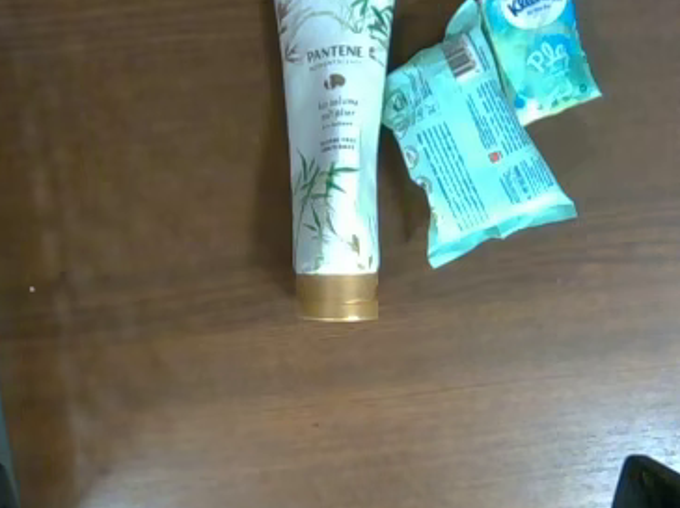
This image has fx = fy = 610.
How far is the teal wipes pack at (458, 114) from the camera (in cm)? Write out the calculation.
Physical size ≈ 11.1 cm
Endpoints: (434, 47), (503, 237)
Size in the image = √((503 - 434)² + (237 - 47)²) = 202 px
Depth = focal length · physical size / size in the image = 610 · 11.1 / 202 = 33.5 cm
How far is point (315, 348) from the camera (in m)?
0.38
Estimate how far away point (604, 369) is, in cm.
38.7
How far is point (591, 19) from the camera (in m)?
0.35
